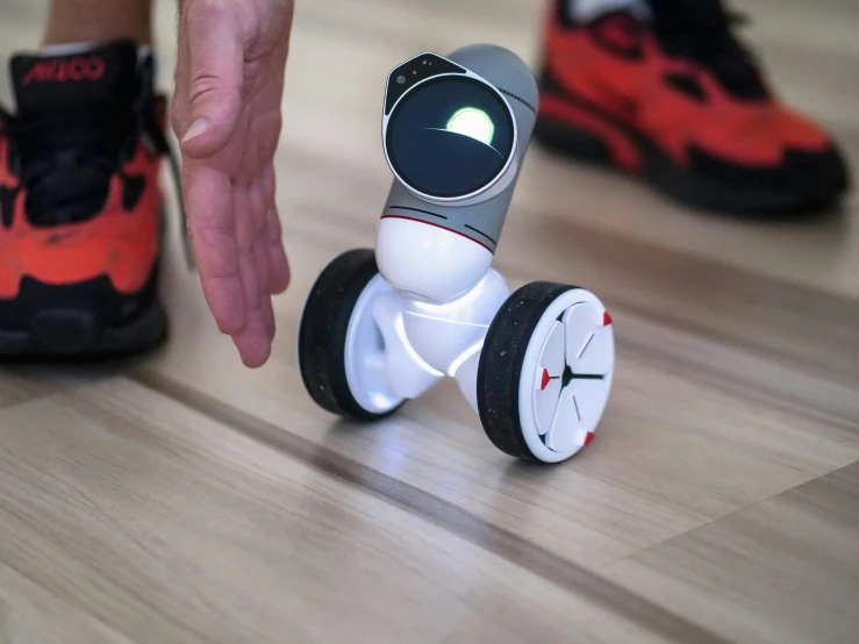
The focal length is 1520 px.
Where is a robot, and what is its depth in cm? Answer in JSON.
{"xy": [456, 278], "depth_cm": 80.7}
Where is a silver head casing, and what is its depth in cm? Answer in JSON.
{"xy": [455, 209], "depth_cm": 80.2}
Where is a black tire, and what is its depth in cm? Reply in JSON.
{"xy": [334, 334], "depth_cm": 84.5}
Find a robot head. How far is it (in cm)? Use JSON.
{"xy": [448, 131], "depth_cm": 79.3}
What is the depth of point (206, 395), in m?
0.925
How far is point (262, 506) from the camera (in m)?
0.811
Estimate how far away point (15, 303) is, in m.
0.920
